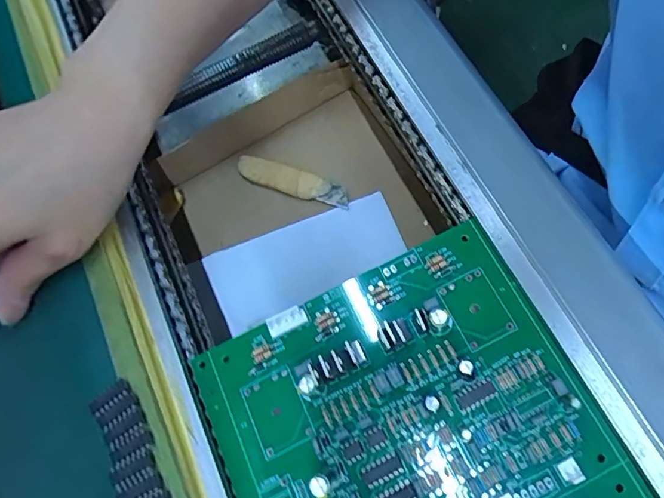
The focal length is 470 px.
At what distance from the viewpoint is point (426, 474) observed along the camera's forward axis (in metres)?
0.21

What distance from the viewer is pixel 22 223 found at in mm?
216

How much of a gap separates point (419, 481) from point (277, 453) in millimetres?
66

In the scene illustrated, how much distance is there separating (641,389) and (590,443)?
0.110 ft

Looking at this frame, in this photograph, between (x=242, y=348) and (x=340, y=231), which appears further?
(x=340, y=231)

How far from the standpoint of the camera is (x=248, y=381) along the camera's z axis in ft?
0.78

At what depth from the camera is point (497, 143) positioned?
0.25 meters

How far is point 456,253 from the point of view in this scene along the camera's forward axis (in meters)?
0.24

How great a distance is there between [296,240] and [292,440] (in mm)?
176

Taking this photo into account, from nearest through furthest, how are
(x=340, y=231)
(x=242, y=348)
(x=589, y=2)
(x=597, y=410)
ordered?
(x=597, y=410), (x=242, y=348), (x=340, y=231), (x=589, y=2)

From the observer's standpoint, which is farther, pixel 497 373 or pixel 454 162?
pixel 454 162

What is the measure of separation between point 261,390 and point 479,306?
115 mm

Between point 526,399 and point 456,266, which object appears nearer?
point 526,399

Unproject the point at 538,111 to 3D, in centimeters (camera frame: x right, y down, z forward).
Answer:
(20.9, -13.9, 46.0)

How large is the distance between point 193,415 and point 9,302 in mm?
110

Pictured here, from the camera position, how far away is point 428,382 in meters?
0.22

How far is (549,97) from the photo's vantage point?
457 mm

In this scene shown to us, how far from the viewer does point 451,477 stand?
0.21 m

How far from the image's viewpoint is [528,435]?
207 millimetres

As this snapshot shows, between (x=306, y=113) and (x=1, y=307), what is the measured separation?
0.26m

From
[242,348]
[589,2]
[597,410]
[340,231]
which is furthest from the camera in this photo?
[589,2]

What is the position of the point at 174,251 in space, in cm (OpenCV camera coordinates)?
(-9.8, 0.1, 30.6)

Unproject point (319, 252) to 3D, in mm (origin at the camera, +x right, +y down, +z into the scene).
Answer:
(-9, 3, 370)
